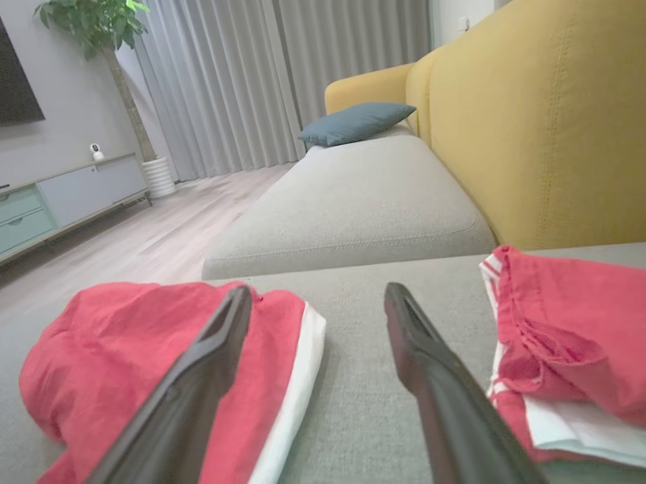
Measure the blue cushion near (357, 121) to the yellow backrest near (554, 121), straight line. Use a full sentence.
The 3D distance between the blue cushion near (357, 121) and the yellow backrest near (554, 121) comes to 4.2 ft.
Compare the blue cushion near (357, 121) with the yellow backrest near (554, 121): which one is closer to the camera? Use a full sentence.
Between the yellow backrest near (554, 121) and the blue cushion near (357, 121), the nearer to the camera turns out to be the yellow backrest.
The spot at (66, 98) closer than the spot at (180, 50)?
Yes
